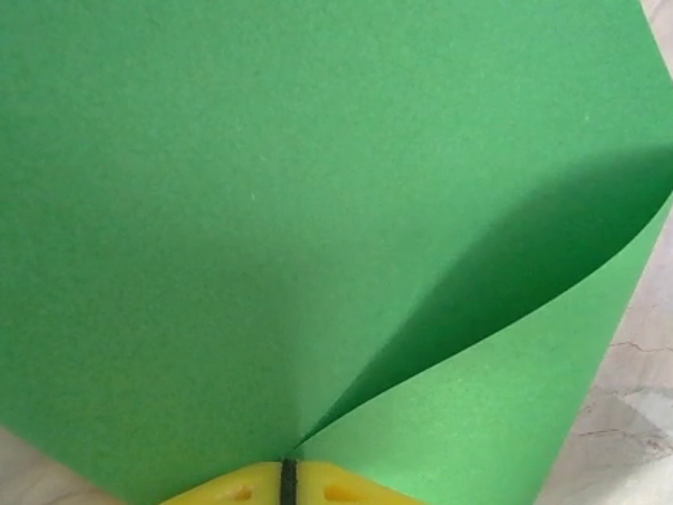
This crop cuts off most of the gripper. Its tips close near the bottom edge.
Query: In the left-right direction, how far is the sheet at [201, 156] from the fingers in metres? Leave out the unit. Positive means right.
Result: -0.010
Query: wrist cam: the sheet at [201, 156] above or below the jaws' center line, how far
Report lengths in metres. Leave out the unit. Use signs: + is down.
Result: -0.054
